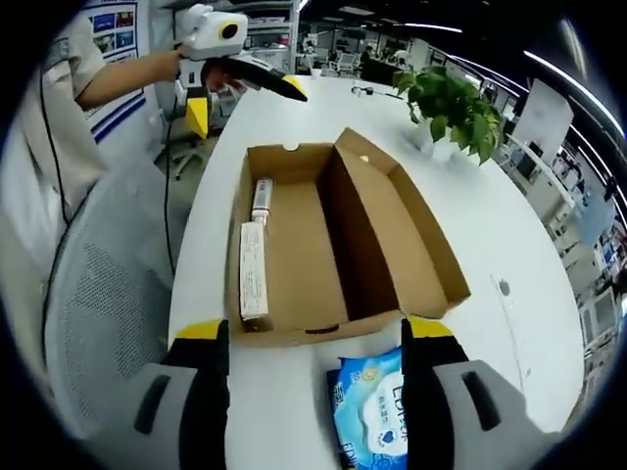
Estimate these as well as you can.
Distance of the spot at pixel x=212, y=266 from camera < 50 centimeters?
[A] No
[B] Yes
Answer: [B]
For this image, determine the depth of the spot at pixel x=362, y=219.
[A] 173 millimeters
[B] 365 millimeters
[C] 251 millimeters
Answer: [C]
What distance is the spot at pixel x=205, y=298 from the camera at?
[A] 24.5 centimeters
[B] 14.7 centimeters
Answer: [A]
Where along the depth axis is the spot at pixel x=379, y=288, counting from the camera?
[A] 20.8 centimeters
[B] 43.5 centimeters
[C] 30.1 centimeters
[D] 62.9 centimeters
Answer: [A]
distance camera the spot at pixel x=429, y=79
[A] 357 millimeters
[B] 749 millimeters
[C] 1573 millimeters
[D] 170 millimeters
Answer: [A]
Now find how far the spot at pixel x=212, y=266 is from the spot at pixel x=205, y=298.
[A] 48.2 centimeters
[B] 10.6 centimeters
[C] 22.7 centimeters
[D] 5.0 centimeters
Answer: [D]
